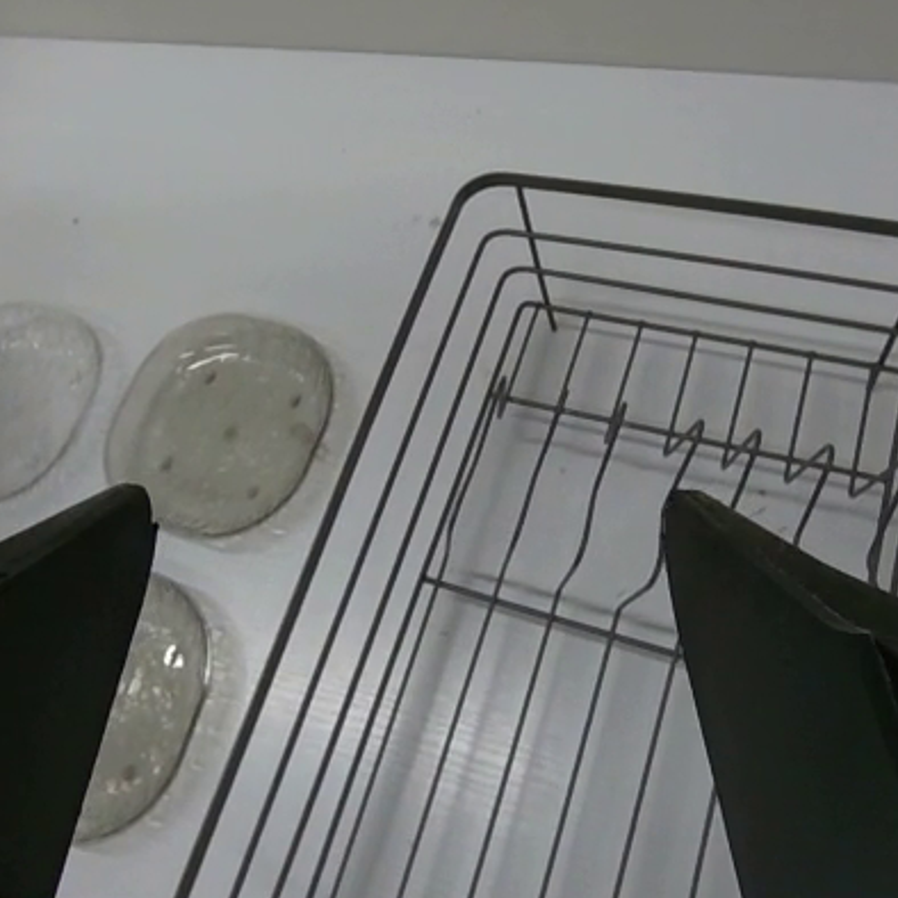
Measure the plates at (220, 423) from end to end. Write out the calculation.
Real size ≈ 14.8 cm
Edges: (164, 528), (275, 321)
Size in pixels = √((275 - 164)² + (528 - 321)²) = 235 px
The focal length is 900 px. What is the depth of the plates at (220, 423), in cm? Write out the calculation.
Depth = focal length × real size / size in pixels = 900 × 14.8 / 235 = 56.7 cm
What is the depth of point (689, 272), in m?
0.527
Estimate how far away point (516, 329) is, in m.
0.541
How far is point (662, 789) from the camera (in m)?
0.410
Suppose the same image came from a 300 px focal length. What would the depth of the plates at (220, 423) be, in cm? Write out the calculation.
Depth = focal length × real size / size in pixels = 300 × 14.8 / 235 = 18.9 cm
